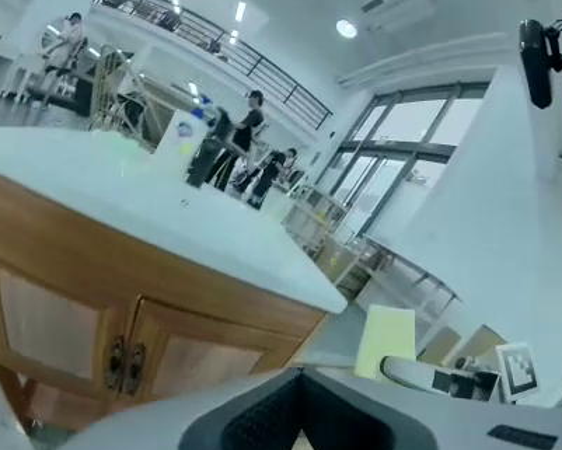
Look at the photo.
### Estimate how far from the lens point (353, 296) is. Measure in metres.
2.41 meters from the camera.

### Distance from camera to point (356, 170) minus distance to point (318, 196): what is it? Measure in metres.
by 1.92 meters

### At what distance from the camera does point (272, 191) appear? Measure in metres.
Roughly 0.57 meters.

### Work out how far point (374, 117) is from point (358, 324). Measure in metres.
Somewhere around 5.15 meters.

### If I drew a straight line from point (353, 296) to point (272, 191), how long would it be? Measure in metres.
Roughly 2.27 meters.

